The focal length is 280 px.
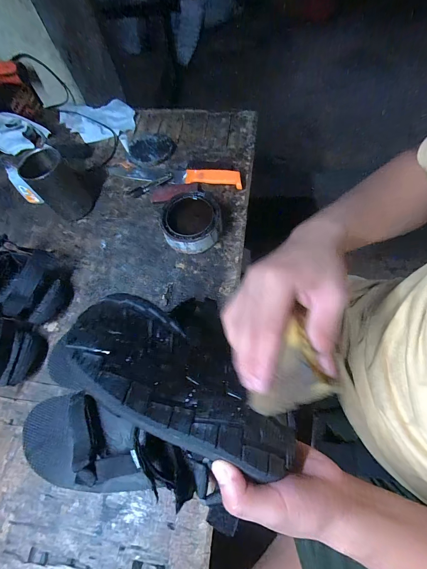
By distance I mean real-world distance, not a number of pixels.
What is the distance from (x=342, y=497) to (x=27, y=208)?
663 mm

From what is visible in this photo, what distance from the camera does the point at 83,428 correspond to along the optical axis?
13.85 inches

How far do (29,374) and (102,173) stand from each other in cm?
39.8

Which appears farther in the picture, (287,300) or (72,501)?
(72,501)

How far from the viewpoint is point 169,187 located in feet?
1.779

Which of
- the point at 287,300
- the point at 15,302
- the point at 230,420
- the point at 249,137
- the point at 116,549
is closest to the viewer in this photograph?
the point at 287,300

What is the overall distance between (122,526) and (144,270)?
356 mm

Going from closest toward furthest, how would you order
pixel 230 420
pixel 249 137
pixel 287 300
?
pixel 287 300 → pixel 230 420 → pixel 249 137

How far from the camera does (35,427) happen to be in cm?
34.8

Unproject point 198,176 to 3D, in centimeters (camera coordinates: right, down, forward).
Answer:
(-3.0, -21.1, 54.5)

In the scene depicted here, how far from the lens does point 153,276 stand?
18.98 inches

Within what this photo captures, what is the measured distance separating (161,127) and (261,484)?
2.117 feet

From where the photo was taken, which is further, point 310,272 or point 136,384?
point 136,384

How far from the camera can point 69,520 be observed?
0.355m

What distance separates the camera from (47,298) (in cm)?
45.3

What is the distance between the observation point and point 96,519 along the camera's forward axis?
353mm

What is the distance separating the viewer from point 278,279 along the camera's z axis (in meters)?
0.221

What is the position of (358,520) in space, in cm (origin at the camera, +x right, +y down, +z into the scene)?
(12.0, 19.4, 23.0)

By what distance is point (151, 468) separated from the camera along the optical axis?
30.8 cm

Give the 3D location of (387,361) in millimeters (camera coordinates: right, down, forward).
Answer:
(192, 85, 308)

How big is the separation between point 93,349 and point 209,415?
0.120 m

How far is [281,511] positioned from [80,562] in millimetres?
295

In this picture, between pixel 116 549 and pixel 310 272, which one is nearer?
pixel 310 272
